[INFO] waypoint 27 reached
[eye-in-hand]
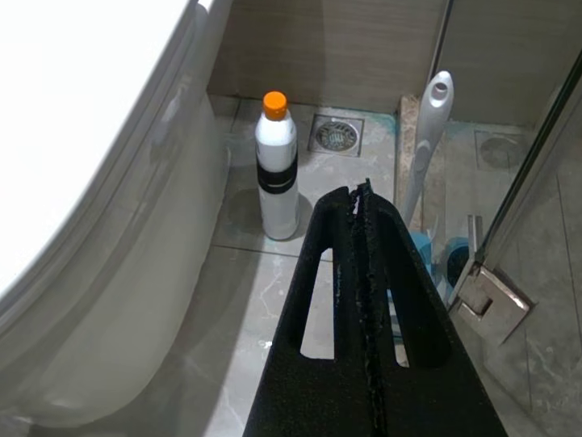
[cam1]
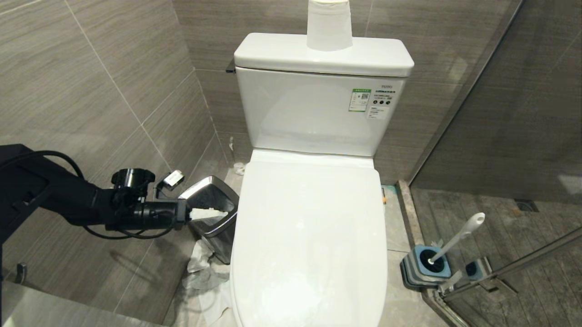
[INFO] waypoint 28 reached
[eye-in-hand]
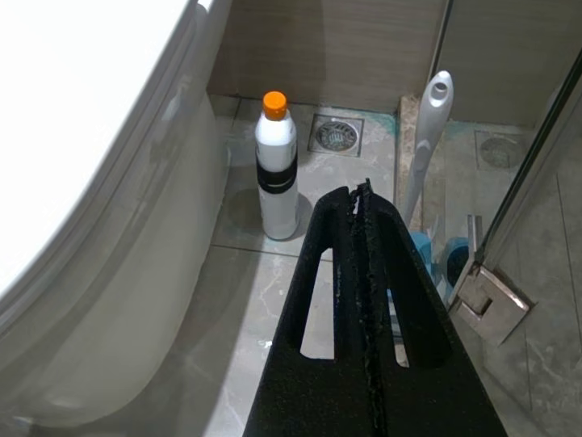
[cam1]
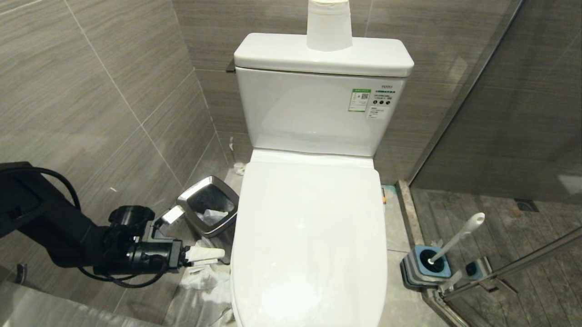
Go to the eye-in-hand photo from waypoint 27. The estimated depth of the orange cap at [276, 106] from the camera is 68.0 cm.
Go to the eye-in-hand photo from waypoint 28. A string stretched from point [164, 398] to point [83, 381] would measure 20.7 cm.
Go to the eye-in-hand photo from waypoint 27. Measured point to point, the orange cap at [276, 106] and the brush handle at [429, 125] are 27.0 cm apart.
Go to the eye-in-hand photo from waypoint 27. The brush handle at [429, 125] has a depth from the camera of 45.9 cm.
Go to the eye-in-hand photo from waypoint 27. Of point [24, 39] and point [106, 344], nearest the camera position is point [24, 39].
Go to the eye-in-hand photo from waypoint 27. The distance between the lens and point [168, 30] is 48.5 cm.
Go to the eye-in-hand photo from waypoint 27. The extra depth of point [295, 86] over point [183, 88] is 49.1 cm.
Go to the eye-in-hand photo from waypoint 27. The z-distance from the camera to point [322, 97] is 101.9 cm.
